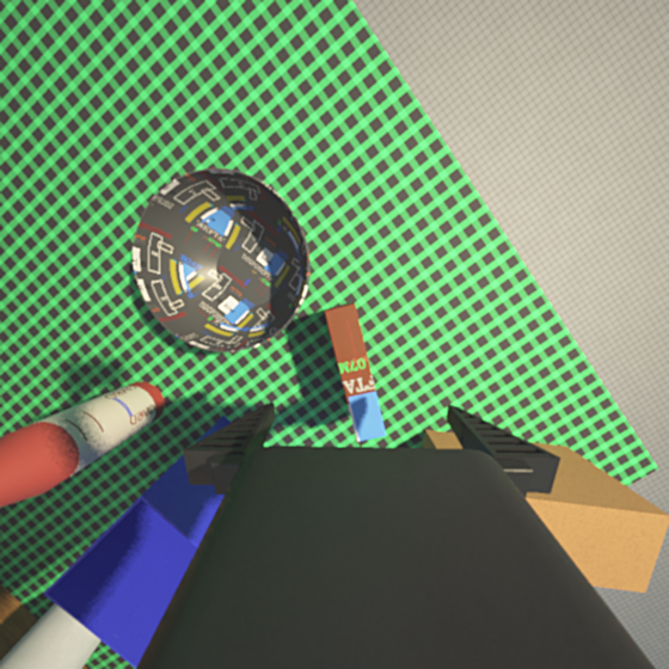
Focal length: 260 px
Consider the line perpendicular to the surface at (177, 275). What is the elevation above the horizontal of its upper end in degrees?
33 deg
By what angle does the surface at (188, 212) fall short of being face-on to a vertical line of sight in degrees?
66 deg
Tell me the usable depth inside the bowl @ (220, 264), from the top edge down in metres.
0.064 meters
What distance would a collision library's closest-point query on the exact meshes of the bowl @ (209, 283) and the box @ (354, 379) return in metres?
0.020 meters
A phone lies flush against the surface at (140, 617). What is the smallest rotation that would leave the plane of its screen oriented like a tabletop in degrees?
90 deg
